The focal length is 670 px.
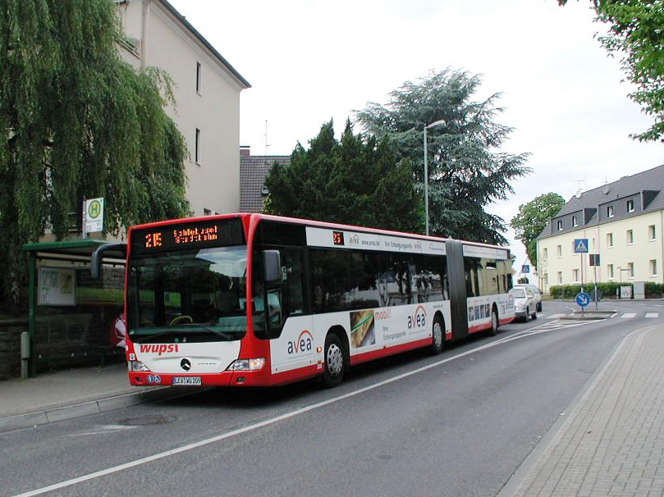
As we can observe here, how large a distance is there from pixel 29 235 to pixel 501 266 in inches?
619

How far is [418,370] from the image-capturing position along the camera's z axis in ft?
44.9

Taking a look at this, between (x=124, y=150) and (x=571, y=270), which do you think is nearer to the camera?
(x=124, y=150)

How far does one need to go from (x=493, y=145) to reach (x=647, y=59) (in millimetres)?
35863

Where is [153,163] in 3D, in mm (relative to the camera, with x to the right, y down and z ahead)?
(-4263, -2030, 15927)

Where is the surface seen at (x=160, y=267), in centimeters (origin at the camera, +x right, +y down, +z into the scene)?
(-266, 30, 1026)

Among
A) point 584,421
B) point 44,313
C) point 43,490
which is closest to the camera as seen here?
point 43,490

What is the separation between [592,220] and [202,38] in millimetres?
52608

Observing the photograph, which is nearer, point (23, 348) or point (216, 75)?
point (23, 348)

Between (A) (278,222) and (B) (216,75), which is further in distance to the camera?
(B) (216,75)

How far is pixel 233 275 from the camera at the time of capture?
9.68 meters

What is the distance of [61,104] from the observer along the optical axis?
13.3 m

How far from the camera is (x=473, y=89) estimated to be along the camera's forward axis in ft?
131

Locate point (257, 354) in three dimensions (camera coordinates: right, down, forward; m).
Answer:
(-1.07, 1.52, 9.50)

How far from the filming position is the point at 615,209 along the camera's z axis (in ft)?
209

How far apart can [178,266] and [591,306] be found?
39202mm

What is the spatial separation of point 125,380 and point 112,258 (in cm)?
326

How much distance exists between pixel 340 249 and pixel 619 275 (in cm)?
5538

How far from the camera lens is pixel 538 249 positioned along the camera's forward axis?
80447 millimetres

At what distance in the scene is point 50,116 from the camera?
13225mm

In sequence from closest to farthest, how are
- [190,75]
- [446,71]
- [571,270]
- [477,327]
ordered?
1. [477,327]
2. [190,75]
3. [446,71]
4. [571,270]

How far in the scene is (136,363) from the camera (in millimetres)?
10216

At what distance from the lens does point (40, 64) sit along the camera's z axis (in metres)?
12.6
